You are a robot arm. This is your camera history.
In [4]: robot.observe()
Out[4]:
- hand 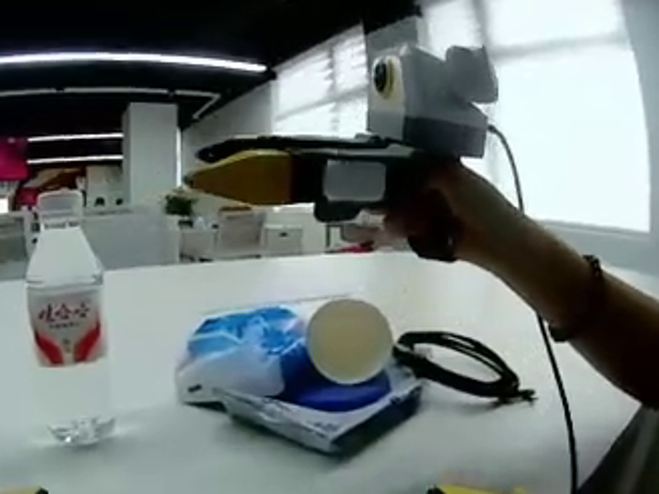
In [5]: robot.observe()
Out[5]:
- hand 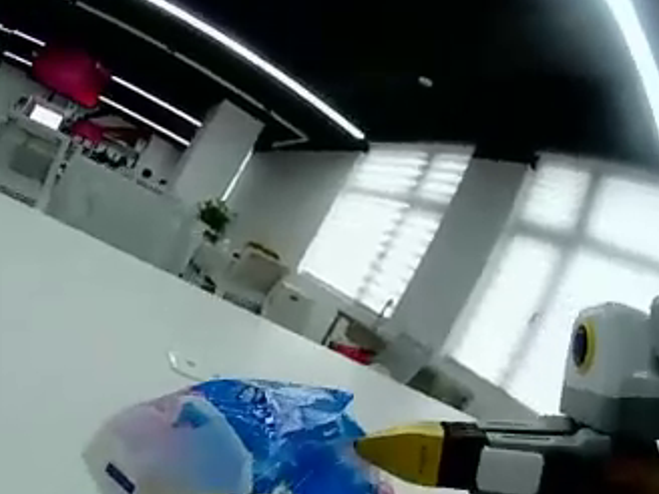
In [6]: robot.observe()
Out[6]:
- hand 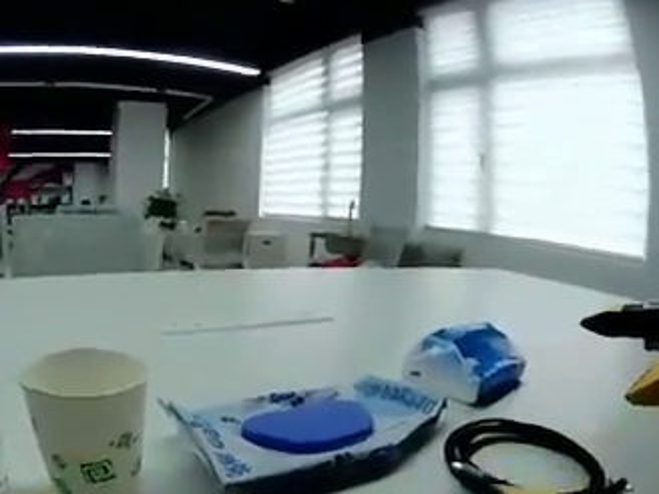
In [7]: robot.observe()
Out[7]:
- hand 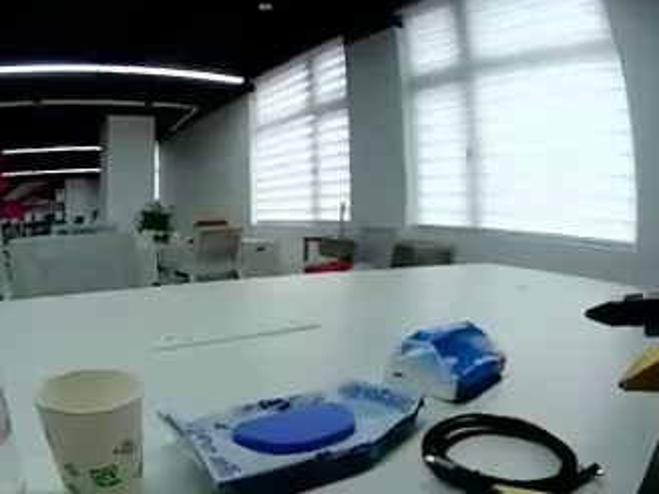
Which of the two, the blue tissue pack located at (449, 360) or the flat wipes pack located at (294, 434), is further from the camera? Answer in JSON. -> {"value": "blue tissue pack"}
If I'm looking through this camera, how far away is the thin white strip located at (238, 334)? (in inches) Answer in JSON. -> {"value_in": 26.4}
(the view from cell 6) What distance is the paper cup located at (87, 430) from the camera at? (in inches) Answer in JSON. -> {"value_in": 6.3}
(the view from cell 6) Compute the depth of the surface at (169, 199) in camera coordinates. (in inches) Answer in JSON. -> {"value_in": 145.2}
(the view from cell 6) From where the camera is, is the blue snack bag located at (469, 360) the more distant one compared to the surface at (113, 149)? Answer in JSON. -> {"value": false}
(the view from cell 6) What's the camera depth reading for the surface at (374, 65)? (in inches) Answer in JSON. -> {"value_in": 137.9}
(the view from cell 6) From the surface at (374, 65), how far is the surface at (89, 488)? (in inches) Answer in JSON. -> {"value_in": 149.4}
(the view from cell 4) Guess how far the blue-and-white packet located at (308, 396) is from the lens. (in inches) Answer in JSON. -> {"value_in": 12.5}
